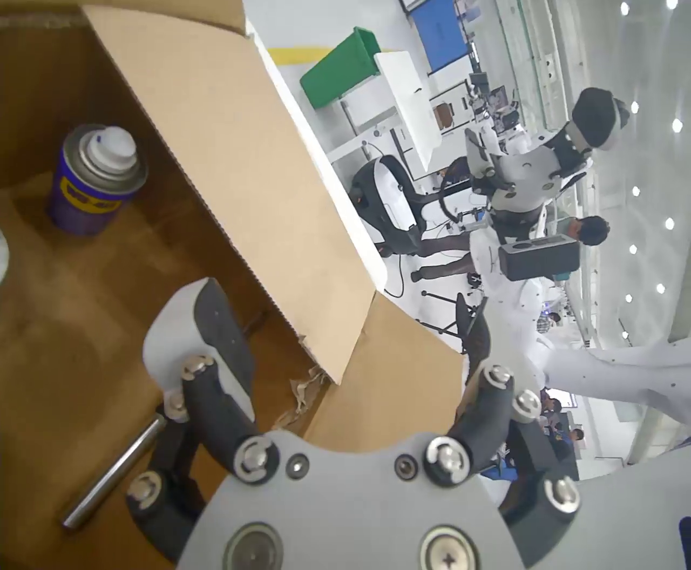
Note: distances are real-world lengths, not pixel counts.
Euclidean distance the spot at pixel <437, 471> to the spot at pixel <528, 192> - 317 mm
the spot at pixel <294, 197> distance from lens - 177 mm
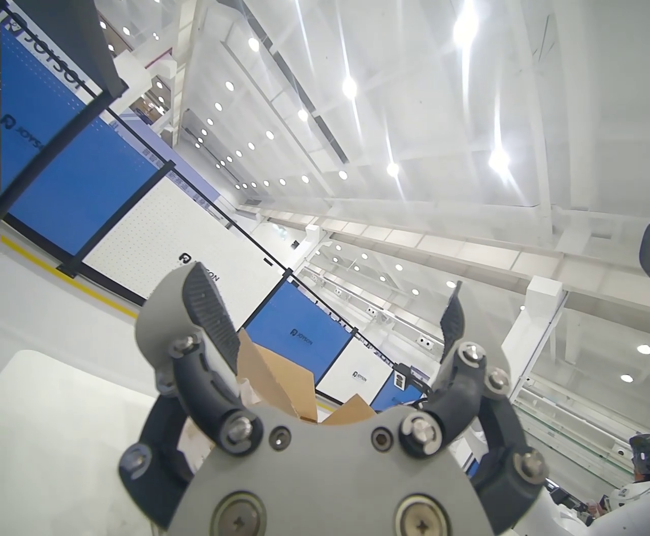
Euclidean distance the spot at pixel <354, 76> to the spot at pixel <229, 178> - 9576 mm
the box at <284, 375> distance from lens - 566 mm
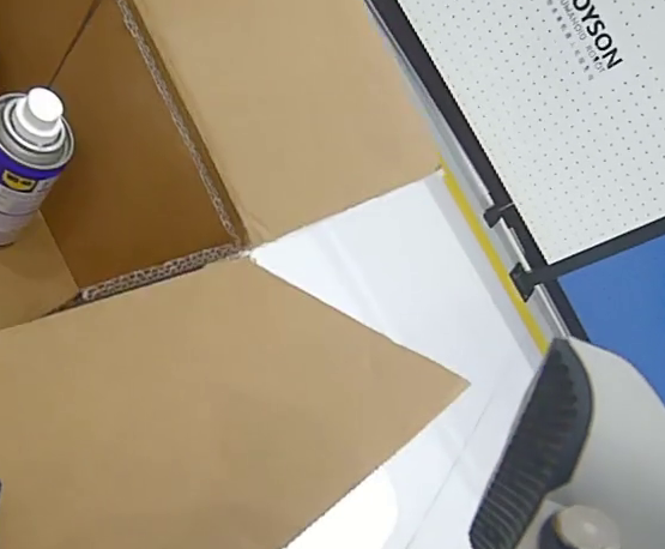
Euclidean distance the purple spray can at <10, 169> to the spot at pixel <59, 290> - 102 mm
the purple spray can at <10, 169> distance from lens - 277 mm
